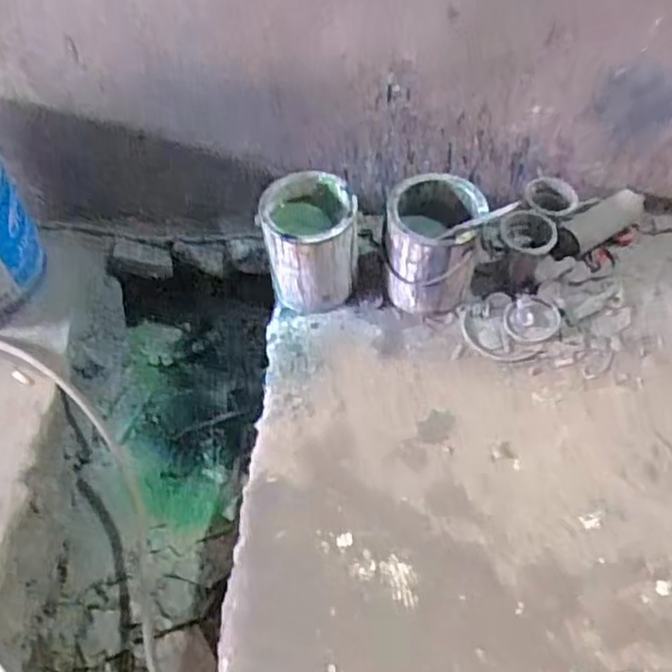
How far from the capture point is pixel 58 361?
1290mm

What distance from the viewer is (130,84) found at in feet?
3.877

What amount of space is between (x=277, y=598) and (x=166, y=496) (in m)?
0.444

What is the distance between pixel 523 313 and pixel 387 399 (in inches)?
12.13

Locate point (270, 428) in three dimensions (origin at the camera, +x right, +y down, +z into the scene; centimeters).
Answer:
(-11.1, 15.6, 118.5)

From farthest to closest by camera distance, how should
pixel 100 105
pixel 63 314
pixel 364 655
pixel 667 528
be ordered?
1. pixel 63 314
2. pixel 100 105
3. pixel 667 528
4. pixel 364 655

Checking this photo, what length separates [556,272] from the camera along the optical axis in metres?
1.325

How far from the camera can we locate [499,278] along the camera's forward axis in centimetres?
132.0

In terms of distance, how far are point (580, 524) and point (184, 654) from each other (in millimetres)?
702

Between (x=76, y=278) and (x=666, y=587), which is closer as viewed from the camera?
(x=666, y=587)

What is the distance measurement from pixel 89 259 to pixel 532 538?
1.032 meters

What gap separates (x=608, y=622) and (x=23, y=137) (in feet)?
4.245

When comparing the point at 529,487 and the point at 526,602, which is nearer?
the point at 526,602

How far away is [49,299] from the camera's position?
1.416 metres

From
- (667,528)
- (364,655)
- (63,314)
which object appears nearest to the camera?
(364,655)

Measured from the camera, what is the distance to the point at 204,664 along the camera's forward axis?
1202 millimetres

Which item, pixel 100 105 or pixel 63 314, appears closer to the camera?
pixel 100 105

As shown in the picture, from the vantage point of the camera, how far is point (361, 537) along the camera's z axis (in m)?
1.060

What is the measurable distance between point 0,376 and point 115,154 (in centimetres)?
46.5

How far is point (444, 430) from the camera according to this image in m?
1.176

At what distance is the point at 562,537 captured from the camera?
1070 millimetres

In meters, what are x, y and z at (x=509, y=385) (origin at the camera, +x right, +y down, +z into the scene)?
(0.304, 0.087, 1.225)

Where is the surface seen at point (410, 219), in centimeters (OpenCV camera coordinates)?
(13.5, -21.2, 127.1)
